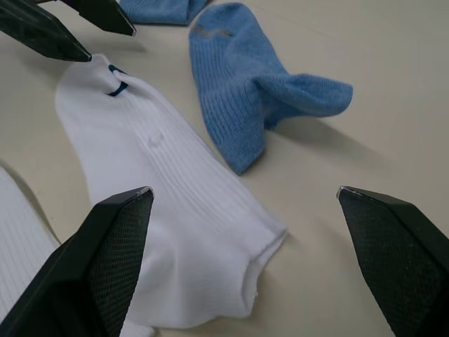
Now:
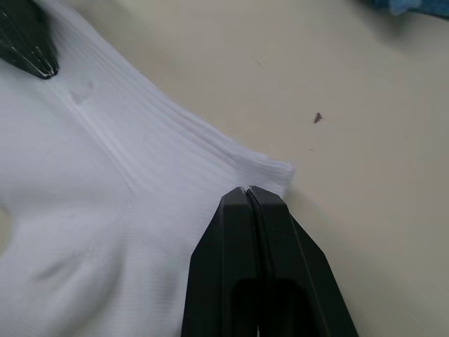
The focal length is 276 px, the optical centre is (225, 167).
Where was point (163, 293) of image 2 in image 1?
out of view
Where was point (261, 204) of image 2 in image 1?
on the gripper
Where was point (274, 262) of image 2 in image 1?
on the gripper
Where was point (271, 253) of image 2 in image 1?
on the gripper
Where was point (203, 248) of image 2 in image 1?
on the gripper
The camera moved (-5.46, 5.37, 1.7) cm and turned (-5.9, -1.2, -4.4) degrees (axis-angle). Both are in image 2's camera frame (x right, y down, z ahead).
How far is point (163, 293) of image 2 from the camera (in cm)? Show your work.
Same point in image 1: out of view, so can't triangulate
Depth by eye ≈ 8.0 cm
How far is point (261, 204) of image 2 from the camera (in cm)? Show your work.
Same point in image 1: it moves with the camera, so can't triangulate
Depth by eye ≈ 7.6 cm
